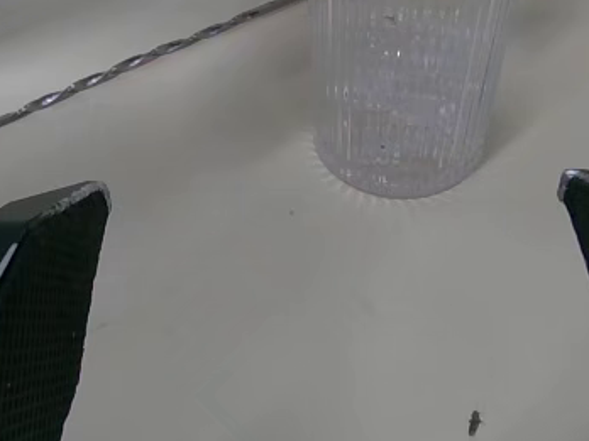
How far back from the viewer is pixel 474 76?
0.683 ft

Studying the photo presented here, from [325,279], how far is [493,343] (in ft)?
0.19

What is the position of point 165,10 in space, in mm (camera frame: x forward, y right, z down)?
(328, -66, -107)

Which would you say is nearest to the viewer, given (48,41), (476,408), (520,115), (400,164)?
(476,408)

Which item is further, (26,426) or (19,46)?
(19,46)

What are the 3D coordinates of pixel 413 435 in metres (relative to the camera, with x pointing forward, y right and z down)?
(0.196, 0.033, 0.060)

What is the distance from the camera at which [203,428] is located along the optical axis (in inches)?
7.80

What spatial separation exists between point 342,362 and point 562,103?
5.89 inches

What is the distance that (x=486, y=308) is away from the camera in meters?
0.22

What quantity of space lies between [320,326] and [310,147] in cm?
8.1

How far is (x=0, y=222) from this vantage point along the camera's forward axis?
7.5 centimetres

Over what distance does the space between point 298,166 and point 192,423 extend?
0.11 meters

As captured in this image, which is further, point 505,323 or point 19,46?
point 19,46

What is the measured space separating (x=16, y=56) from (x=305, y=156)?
15.4 cm

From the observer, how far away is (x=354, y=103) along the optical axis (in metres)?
0.22

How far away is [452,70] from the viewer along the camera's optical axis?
0.658 feet

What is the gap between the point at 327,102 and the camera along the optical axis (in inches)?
9.20

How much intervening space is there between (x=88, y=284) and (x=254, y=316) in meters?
0.13

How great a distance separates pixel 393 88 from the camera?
0.21 m

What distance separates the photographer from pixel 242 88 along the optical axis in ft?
0.95

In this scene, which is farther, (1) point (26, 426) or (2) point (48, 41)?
(2) point (48, 41)

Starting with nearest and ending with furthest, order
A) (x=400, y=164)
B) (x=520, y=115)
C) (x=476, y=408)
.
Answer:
(x=476, y=408), (x=400, y=164), (x=520, y=115)

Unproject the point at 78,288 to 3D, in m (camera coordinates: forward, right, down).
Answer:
(0.089, -0.029, 0.009)
